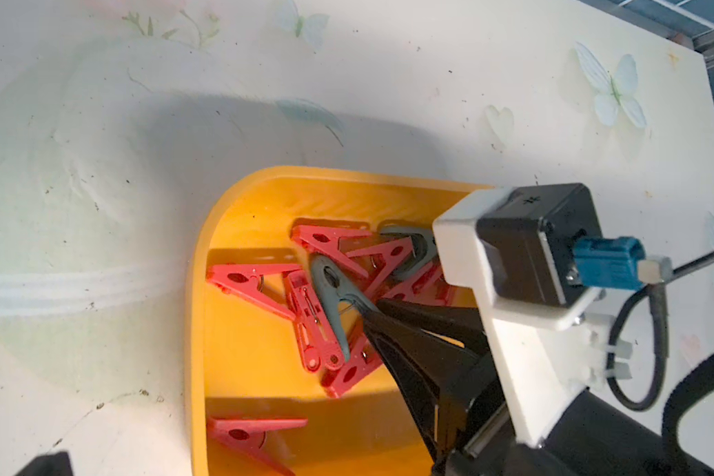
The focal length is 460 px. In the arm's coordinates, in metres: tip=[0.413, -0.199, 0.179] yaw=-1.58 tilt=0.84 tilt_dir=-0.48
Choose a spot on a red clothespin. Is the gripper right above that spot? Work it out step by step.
Red clothespin: at (240, 434)
Where the gripper would land: (143, 375)
Error right in the picture: about 0.052 m
Error up in the picture: about -0.031 m
Picture right, in the arm's axes = (cos(yaw), sin(yaw)) = (cos(-1.58), sin(-1.58)) = (-0.009, -1.000)
Picture up, in the arm's axes = (-sin(yaw), cos(yaw)) = (1.000, -0.009)
Move = error right * picture right + error up * picture up = 0.052 * (-0.009, -1.000) + (-0.031) * (1.000, -0.009) = (-0.031, -0.052) m
Goal = tip + move = (0.413, -0.199) + (-0.031, -0.052) = (0.382, -0.251) m
Distance to move = sqrt((-0.031)^2 + (-0.052)^2) = 0.061 m
Lined up (within 0.02 m)? 0.061 >= 0.02, so no
